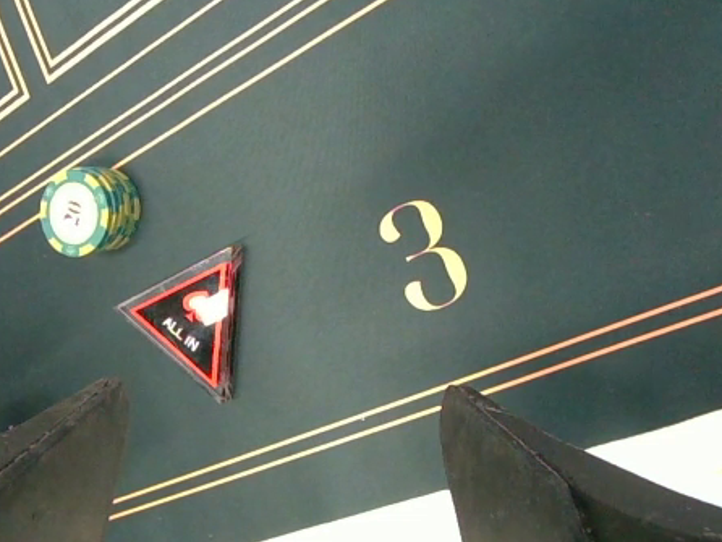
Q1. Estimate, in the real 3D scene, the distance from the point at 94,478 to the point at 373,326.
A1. 6.4 inches

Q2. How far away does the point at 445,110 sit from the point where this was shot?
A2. 10.0 inches

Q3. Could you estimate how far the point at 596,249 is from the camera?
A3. 9.5 inches

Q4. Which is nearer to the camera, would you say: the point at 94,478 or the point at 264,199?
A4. the point at 94,478

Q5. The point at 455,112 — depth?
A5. 10.0 inches

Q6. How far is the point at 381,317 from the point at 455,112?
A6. 3.4 inches

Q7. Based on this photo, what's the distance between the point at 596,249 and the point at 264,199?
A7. 5.3 inches

